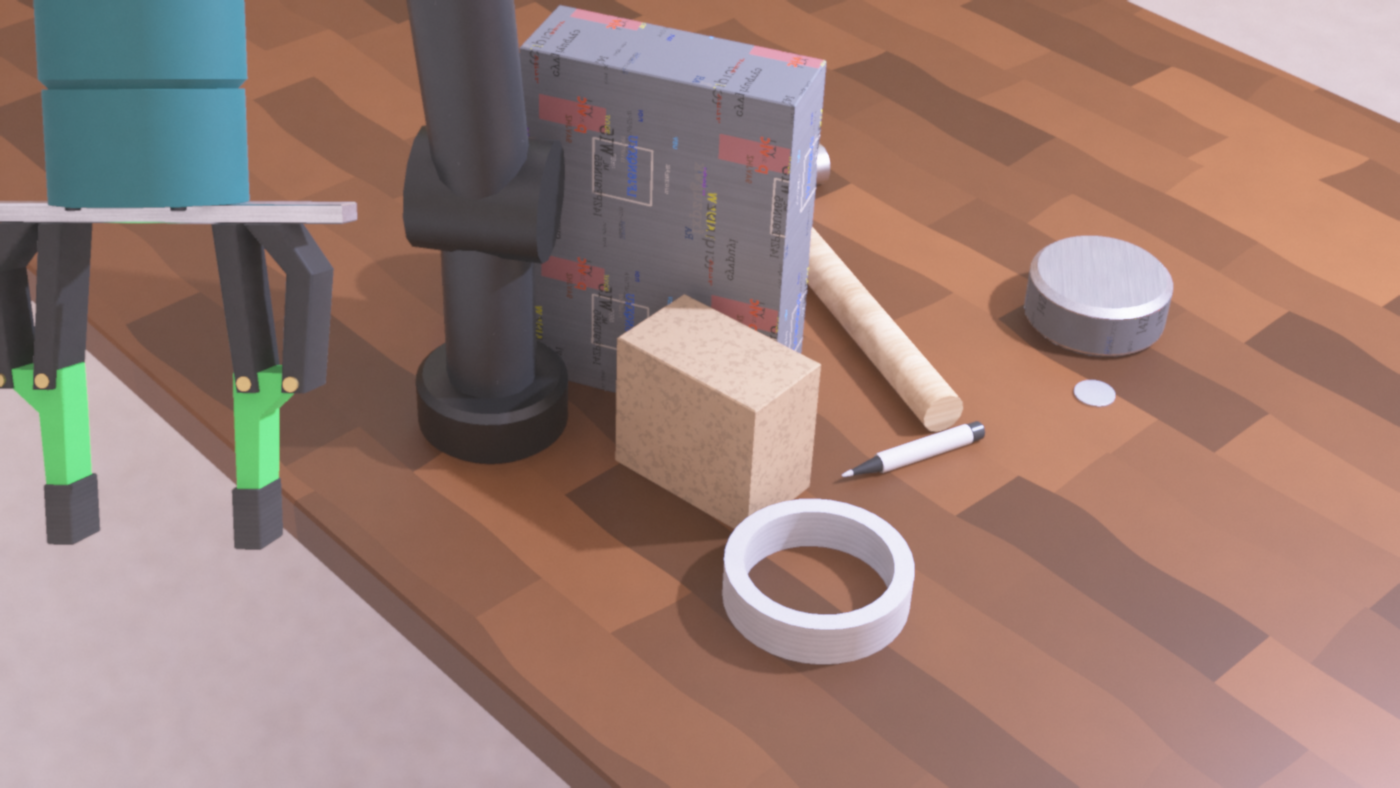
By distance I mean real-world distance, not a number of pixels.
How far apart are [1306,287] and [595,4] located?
0.579m

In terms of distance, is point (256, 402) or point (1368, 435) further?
point (1368, 435)

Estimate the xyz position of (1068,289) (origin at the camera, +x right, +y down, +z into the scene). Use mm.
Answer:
(217, -62, 1166)

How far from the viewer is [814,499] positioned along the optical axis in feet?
3.366

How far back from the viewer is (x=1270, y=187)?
1332 millimetres

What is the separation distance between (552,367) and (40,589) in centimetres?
114.3

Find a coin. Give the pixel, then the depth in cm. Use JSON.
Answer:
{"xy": [1094, 393], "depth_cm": 114.2}

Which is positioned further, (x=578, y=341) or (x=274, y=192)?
(x=274, y=192)

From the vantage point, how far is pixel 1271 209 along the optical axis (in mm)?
1310

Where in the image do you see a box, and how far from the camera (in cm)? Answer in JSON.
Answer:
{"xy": [670, 181], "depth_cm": 102.9}

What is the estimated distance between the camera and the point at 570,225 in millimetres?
1069

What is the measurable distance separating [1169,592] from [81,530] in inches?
22.93

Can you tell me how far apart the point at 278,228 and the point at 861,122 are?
820 millimetres

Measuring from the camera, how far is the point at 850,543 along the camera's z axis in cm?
102.5

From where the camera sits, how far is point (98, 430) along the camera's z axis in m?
2.242

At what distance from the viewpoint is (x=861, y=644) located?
964 millimetres

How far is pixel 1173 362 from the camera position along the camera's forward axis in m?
1.172

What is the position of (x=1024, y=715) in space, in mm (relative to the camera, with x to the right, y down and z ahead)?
(155, 154, 944)

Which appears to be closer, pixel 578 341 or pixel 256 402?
pixel 256 402
